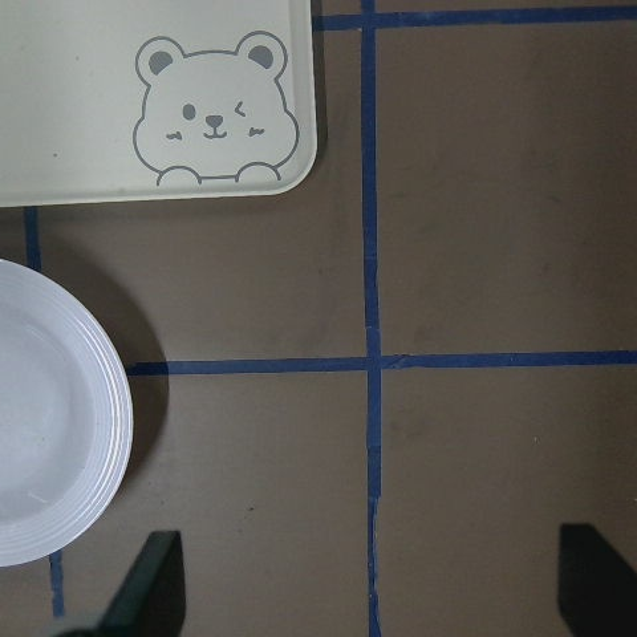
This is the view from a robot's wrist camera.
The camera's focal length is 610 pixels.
Question: How far do I shift left or right to line up with the plate @ x=13, y=408? Use mm. Roughly is fine. Number only. Positive means left.
Answer: 239

Question: How far forward must the end effector still travel before its fingertips draw level with the plate @ x=13, y=408? Use mm. Roughly is fine. Number only.
Answer: 290

